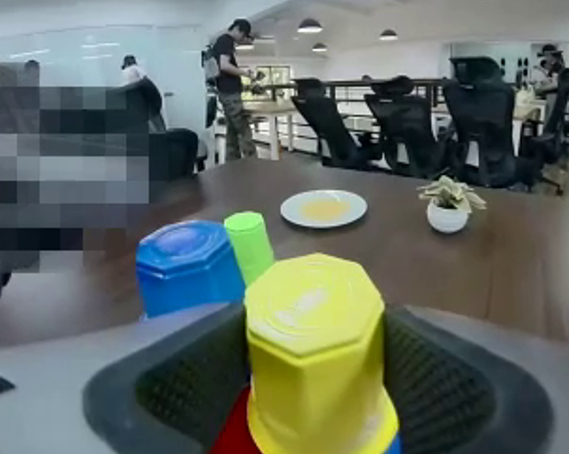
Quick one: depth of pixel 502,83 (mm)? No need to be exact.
~1078 mm
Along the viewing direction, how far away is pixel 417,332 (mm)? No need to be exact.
~78 mm
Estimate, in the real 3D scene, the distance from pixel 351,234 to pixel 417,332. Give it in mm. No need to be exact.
~362 mm
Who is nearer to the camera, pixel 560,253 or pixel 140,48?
Pixel 560,253
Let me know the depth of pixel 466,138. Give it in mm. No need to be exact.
~1503 mm
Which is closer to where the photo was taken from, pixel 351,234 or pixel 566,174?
Pixel 351,234
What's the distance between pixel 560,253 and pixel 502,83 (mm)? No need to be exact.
~1307 mm
